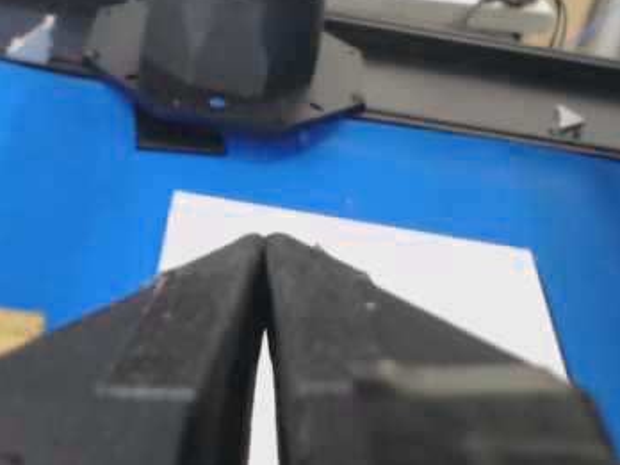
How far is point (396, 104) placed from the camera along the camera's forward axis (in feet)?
2.86

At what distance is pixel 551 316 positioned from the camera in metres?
0.67

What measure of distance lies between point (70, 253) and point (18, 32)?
300mm

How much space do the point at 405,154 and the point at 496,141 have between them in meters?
0.08

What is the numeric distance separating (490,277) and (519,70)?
0.32 m

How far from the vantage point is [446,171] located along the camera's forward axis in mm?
796

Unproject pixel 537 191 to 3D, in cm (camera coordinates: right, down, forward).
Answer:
(15.5, -2.8, 79.8)

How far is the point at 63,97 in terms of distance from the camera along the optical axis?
0.78 metres

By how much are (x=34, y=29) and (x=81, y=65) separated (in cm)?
7.4

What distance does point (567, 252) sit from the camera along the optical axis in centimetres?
73.5

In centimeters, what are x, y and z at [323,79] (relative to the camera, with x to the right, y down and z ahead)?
(1.0, -11.0, 82.7)

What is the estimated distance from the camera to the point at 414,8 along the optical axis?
112.2 cm

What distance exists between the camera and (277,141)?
787mm

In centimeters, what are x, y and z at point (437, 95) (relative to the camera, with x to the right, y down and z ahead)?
(9.8, -10.6, 89.7)

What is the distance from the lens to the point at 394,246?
2.297 ft

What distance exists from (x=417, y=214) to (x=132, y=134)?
193 millimetres

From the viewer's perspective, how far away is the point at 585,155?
854mm

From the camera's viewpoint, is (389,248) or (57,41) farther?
(57,41)

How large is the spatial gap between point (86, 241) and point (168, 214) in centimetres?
5.9
